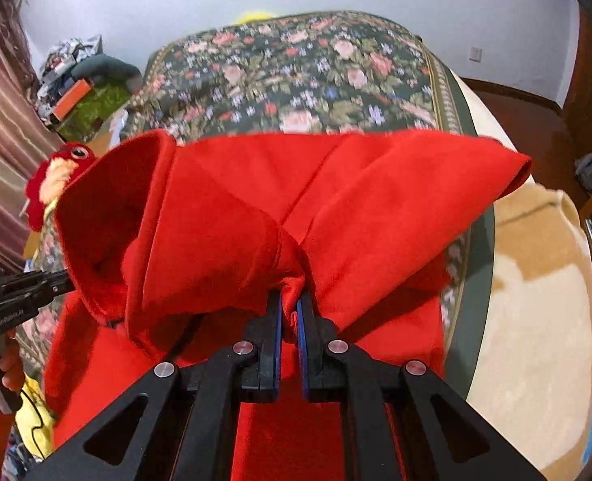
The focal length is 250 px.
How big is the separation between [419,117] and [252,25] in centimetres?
53.3

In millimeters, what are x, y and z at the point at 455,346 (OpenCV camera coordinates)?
(113, 75, 138)

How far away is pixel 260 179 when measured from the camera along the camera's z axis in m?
0.19

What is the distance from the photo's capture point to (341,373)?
6.9 cm

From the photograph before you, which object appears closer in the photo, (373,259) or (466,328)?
(373,259)

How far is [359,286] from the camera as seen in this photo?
121 millimetres

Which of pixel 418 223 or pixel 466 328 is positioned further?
pixel 466 328

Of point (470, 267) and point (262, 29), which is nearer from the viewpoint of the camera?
point (470, 267)

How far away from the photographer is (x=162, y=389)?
5.3cm

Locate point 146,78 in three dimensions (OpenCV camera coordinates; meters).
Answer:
(-0.374, -0.411, 0.448)

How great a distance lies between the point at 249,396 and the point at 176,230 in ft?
0.21

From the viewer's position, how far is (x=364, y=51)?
1.108 ft

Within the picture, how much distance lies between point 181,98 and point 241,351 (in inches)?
21.45

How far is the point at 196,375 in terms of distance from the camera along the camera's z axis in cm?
6.6

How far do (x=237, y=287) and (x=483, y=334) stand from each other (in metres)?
0.17

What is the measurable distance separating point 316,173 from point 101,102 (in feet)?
5.38

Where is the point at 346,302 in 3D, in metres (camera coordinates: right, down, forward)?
(0.025, 0.031, 0.121)

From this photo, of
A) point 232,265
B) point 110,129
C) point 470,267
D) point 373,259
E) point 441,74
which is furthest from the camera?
point 110,129

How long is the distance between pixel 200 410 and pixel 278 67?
488 millimetres

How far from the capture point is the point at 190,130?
0.36 m

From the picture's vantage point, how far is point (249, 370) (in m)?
0.07

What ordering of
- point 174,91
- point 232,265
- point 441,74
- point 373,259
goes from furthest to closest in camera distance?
point 174,91 > point 441,74 > point 373,259 > point 232,265

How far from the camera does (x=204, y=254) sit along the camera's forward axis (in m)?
0.09
